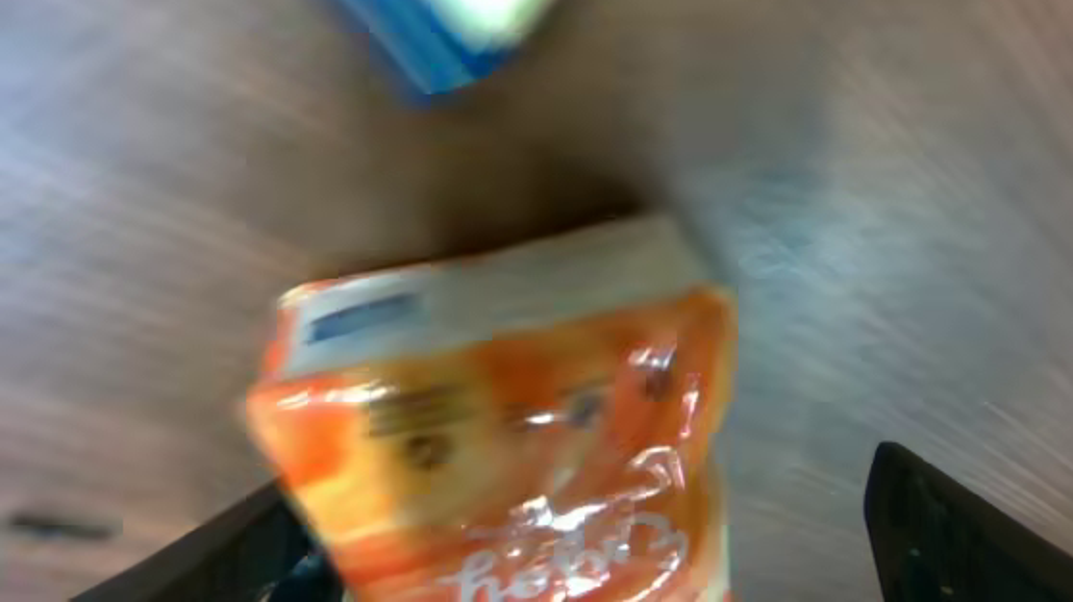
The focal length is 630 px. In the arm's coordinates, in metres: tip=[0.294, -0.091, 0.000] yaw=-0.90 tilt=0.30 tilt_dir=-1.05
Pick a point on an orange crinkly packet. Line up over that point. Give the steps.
Orange crinkly packet: pixel (512, 420)
Spot straight below the gripper: (608, 478)
Gap right in the picture ≈ -0.014 m
Gap up in the picture ≈ 0.025 m
Picture right, in the arm's axes = (cos(yaw), sin(yaw)) = (cos(-0.90), sin(-0.90)) = (0.622, -0.783)
Picture up, in the arm's axes = (-sin(yaw), cos(yaw)) = (0.783, 0.622)
Move = gap right * picture right + gap up * picture up = -0.014 * (0.622, -0.783) + 0.025 * (0.783, 0.622) = (0.011, 0.027) m
Target = tip + move = (0.294, -0.091) + (0.011, 0.027) = (0.305, -0.064) m
Distance to move = sqrt(0.011^2 + 0.027^2) = 0.029 m
Lined up before the move (within 0.02 m)? 0.029 >= 0.02, so no
